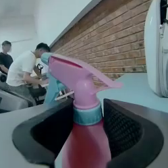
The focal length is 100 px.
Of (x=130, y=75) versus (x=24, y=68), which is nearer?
(x=130, y=75)

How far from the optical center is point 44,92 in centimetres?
266.8

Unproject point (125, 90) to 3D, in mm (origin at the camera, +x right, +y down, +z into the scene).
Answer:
(232, 46, 571)

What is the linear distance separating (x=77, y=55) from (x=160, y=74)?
1291 millimetres

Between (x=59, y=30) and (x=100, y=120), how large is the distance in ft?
5.383

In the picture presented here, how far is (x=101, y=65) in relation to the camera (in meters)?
1.091

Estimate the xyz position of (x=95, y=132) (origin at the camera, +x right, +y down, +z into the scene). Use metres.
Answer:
(0.011, 0.052, 0.109)

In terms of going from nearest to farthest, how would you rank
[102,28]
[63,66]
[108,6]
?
[63,66] → [108,6] → [102,28]

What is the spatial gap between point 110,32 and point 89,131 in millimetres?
867

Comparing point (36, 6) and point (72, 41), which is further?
point (36, 6)

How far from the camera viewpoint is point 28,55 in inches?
55.48

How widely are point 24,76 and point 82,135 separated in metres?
1.432

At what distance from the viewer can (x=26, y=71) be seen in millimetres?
1304

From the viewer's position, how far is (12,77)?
4.538 ft

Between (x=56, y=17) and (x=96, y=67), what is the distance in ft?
3.468

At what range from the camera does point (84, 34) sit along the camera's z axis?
1.136 metres

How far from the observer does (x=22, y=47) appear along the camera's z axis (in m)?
3.320

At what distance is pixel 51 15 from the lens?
4.963 feet

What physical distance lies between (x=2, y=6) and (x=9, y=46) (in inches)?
64.23

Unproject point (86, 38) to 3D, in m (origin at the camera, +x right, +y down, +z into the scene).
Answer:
(0.029, -0.531, 1.124)

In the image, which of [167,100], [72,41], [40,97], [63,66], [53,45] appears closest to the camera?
[63,66]

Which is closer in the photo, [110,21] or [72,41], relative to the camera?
[110,21]

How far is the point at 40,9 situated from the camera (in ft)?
6.620
